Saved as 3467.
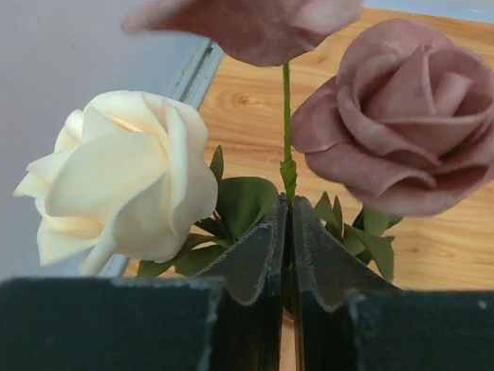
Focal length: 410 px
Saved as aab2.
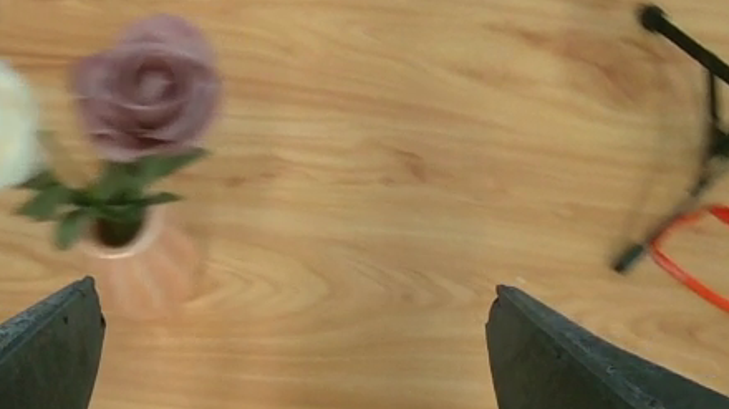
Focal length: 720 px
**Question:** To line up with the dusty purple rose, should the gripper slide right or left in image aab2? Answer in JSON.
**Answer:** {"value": "left"}

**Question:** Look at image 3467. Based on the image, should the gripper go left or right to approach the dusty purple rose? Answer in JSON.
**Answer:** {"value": "right"}

